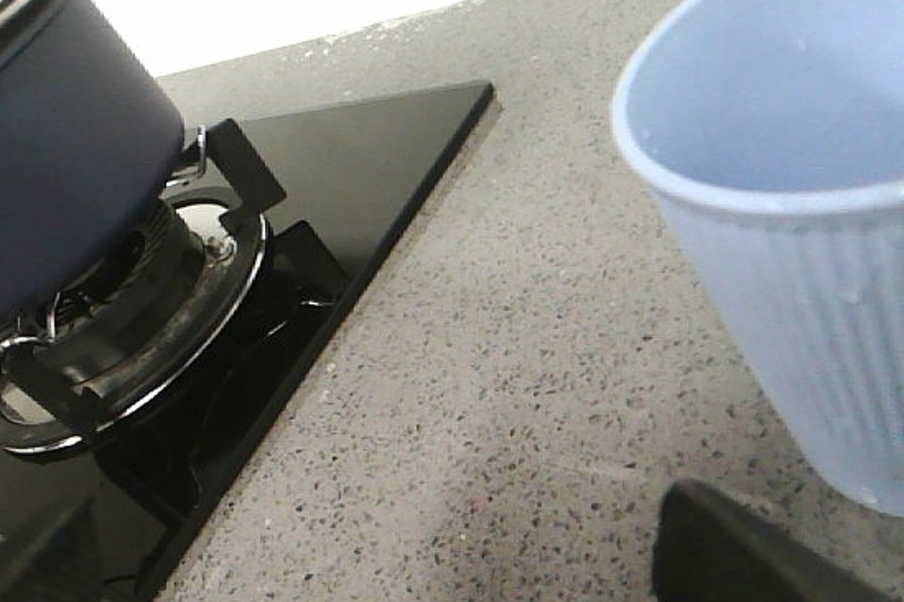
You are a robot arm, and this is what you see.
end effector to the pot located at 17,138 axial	20.1 cm.
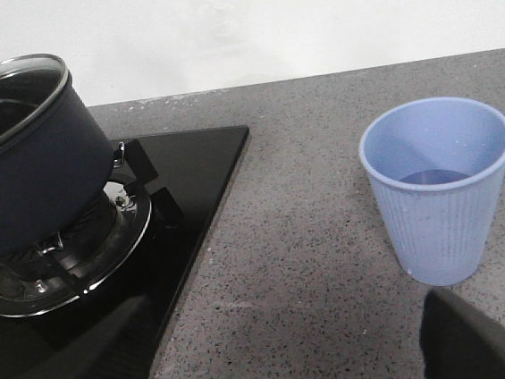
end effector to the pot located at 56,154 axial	21.8 cm.
